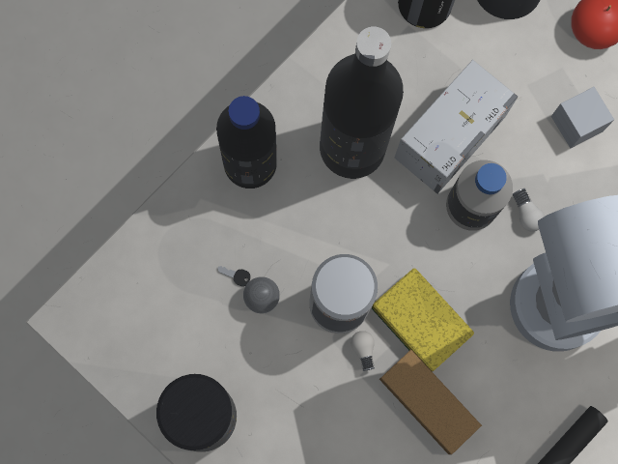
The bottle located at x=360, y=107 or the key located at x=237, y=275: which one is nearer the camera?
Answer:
The bottle
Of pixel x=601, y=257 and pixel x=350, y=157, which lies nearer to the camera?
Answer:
Pixel x=601, y=257
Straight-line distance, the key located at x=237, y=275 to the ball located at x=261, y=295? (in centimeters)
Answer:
5.3 cm
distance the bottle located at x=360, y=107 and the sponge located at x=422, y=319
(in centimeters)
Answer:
26.6 cm
